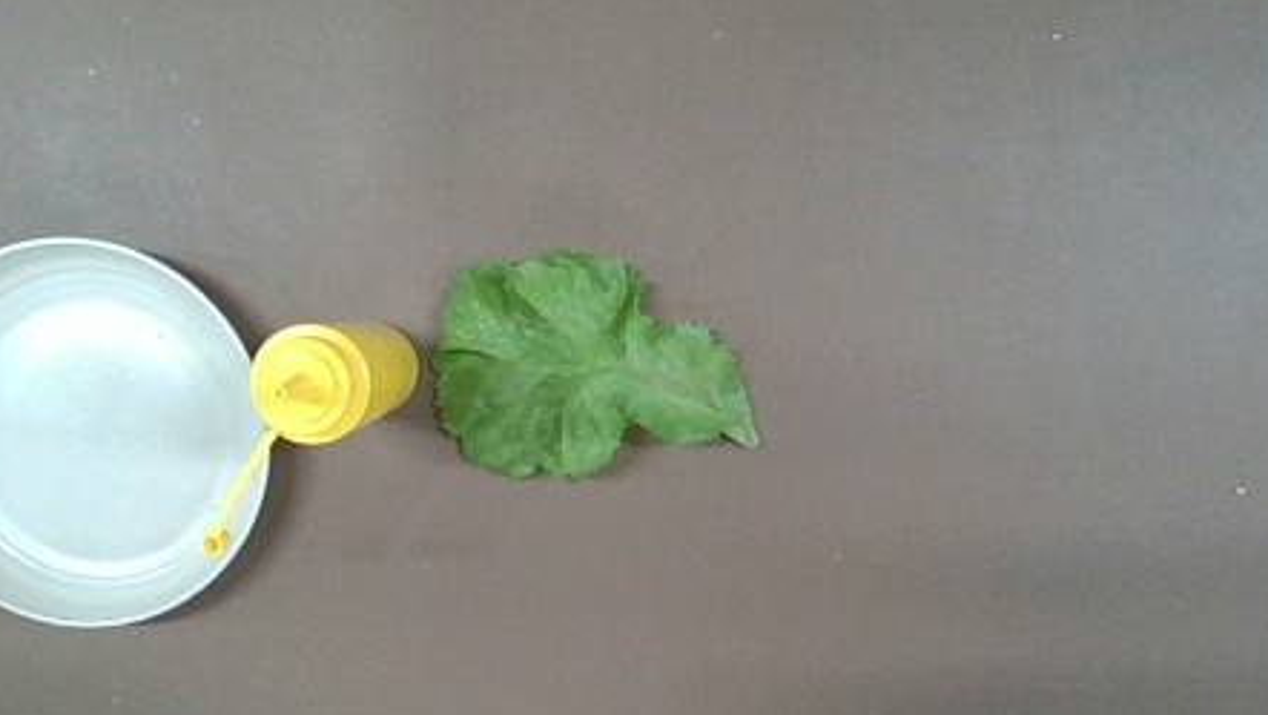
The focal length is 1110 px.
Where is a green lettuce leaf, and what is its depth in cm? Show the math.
Location: (555, 366)
Endpoints: (436, 387), (713, 338)
Size in pixels = sqrt((713 - 436)**2 + (387 - 338)**2) = 281 px
Actual size ~ 14.0 cm
Depth = focal length * actual size / size in pixels = 1110 * 14.0 / 281 = 55.3 cm
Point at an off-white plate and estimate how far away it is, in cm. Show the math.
Location: (70, 423)
Endpoints: (76, 239), (76, 624)
Size in pixels = 624 - 239 = 385 px
Actual size ~ 19.6 cm
Depth = focal length * actual size / size in pixels = 1110 * 19.6 / 385 = 56.5 cm
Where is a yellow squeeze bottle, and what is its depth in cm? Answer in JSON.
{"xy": [325, 380], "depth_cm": 42.2}
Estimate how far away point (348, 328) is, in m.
0.465
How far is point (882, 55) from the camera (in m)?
0.543
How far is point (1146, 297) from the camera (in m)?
0.553
